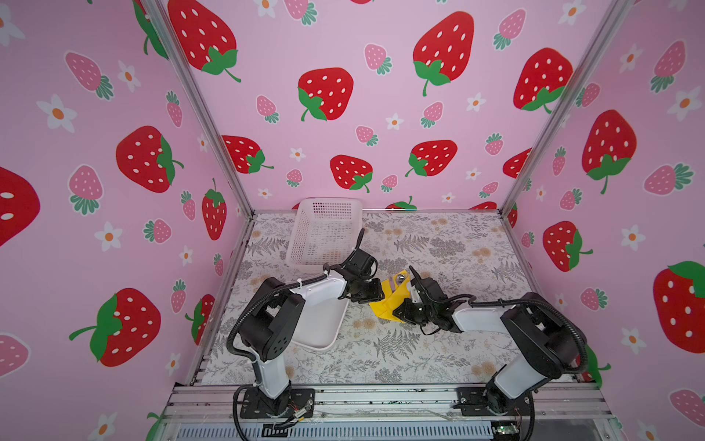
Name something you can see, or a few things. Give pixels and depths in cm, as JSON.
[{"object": "white plastic tray", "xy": [320, 329], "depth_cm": 91.4}, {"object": "white perforated plastic basket", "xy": [325, 230], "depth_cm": 117.0}, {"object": "aluminium base rail frame", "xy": [425, 413], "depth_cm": 74.3}]
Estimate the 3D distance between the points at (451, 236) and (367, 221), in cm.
37.1
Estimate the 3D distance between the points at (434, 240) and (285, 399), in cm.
79.2
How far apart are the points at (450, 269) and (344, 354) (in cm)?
50.8
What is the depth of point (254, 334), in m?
0.485
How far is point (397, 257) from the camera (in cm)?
108.5
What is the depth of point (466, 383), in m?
0.794
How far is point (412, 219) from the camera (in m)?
1.221
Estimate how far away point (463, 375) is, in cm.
80.5
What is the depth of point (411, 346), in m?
0.859
